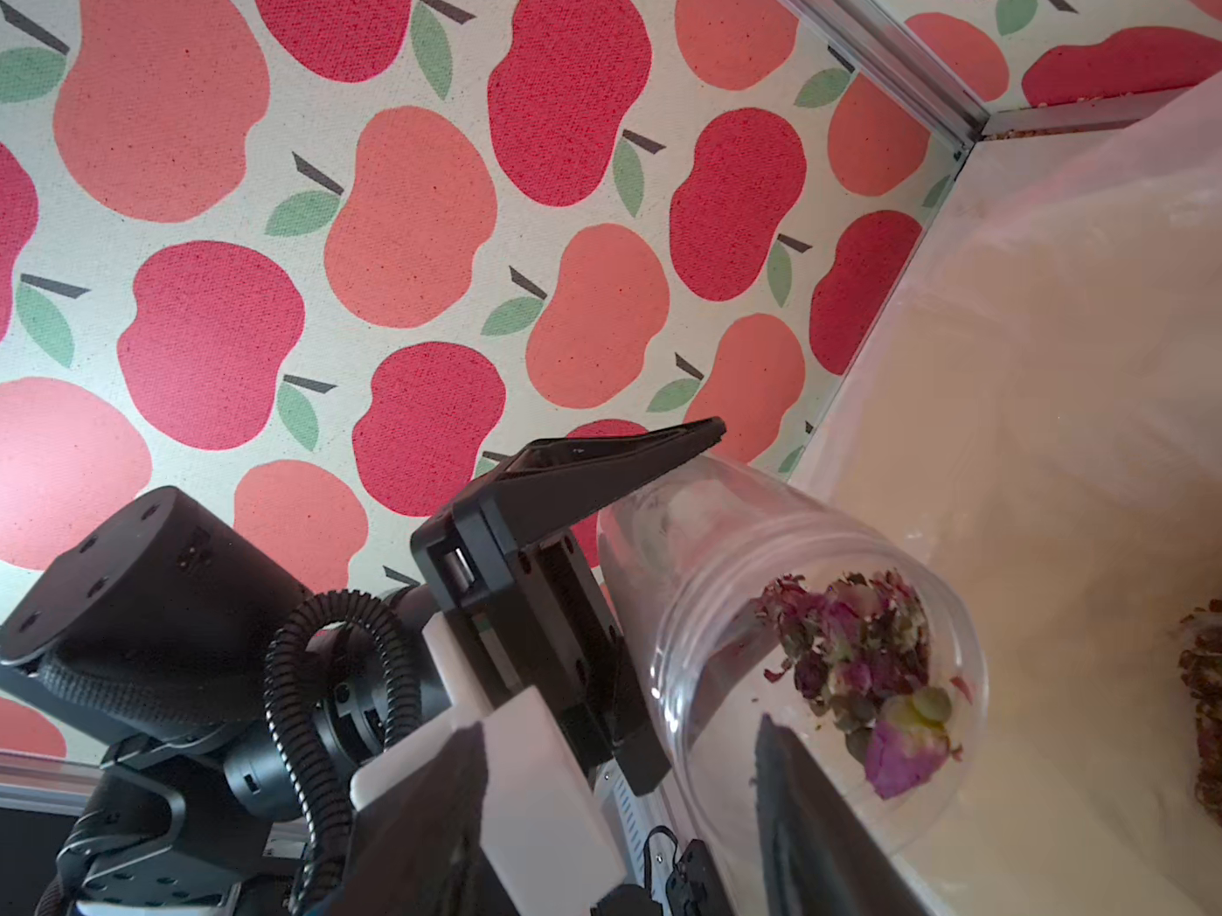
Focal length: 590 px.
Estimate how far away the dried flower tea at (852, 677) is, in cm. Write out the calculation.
Physical size ≈ 3.1 cm
Edge pixels: (810, 709), (928, 623)
Size in the image = sqrt((928 - 810)^2 + (709 - 623)^2) = 146 px
Depth = focal length * physical size / size in the image = 590 * 3.1 / 146 = 12.5 cm
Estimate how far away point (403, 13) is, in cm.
49.1
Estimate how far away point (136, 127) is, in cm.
47.3
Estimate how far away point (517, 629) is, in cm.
14.8
